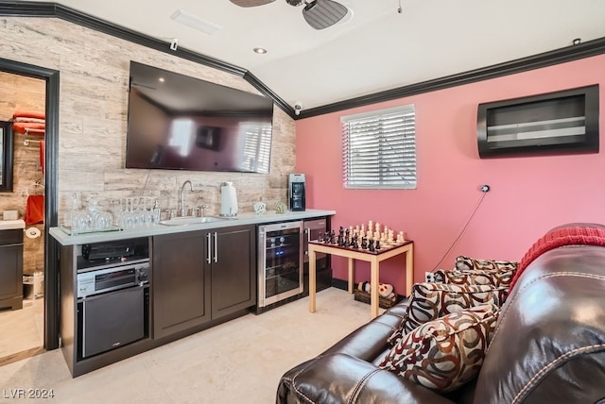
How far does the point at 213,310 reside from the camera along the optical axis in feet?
9.18

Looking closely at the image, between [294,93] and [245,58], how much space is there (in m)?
0.81

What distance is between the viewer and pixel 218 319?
2.90 meters

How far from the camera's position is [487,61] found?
8.74ft

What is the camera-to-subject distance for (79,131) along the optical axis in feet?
8.34

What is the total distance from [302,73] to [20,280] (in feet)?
12.3

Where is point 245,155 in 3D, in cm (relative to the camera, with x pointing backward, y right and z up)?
(-361, -67, 55)

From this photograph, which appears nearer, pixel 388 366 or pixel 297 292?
pixel 388 366

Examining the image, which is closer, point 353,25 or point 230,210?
point 353,25

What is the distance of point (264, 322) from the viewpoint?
9.73ft

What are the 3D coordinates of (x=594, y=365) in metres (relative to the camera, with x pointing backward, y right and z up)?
(-0.52, 0.50, -0.28)

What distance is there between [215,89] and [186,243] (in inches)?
65.0

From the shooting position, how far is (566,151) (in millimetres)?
2406

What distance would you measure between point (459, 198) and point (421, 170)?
48cm

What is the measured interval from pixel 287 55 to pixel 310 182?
168 cm

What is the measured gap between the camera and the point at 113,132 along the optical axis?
273cm

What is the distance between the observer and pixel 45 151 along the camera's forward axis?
238cm

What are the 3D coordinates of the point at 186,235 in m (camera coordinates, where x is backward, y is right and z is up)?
(-2.60, -0.98, -0.28)

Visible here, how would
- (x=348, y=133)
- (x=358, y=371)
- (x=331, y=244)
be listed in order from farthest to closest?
(x=348, y=133), (x=331, y=244), (x=358, y=371)

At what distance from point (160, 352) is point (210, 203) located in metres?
1.57

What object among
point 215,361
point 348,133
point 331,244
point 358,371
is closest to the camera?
point 358,371

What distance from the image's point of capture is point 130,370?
7.17 feet

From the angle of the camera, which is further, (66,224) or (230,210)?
(230,210)
